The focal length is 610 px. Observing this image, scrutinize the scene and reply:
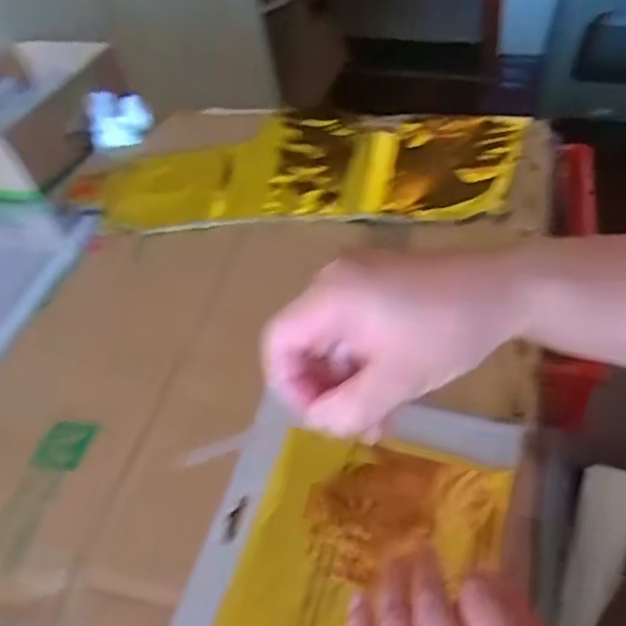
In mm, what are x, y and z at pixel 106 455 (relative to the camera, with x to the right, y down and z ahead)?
(-135, 94, 420)

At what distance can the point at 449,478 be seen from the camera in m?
0.360

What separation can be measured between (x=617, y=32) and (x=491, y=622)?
199.2cm

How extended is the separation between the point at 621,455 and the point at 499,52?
2.054m

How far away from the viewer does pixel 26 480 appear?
404mm

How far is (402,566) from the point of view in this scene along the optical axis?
0.988 feet

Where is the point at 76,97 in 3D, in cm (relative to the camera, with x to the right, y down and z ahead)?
(-23.4, -21.6, 63.1)

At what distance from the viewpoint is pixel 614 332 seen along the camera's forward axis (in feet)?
0.958

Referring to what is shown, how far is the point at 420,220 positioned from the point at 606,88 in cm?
163.4

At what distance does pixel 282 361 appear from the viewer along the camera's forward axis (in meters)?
0.273

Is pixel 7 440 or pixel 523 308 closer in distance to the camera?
pixel 523 308

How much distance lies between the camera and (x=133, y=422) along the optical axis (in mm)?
429

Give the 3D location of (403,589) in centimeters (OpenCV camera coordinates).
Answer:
(4.4, 13.2, 29.1)

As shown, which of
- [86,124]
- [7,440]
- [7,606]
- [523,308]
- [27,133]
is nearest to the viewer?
[523,308]

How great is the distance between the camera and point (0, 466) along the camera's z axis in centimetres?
41.0

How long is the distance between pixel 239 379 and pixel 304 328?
0.190m

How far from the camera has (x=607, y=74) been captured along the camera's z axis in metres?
1.751

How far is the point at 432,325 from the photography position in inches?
9.95

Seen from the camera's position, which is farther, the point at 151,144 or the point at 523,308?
the point at 151,144

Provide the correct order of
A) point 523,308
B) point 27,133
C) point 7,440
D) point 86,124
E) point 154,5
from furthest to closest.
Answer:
point 154,5
point 86,124
point 27,133
point 7,440
point 523,308

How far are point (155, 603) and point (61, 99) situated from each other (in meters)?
0.483

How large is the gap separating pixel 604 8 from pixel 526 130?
148.0cm

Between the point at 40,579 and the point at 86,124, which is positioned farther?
the point at 86,124
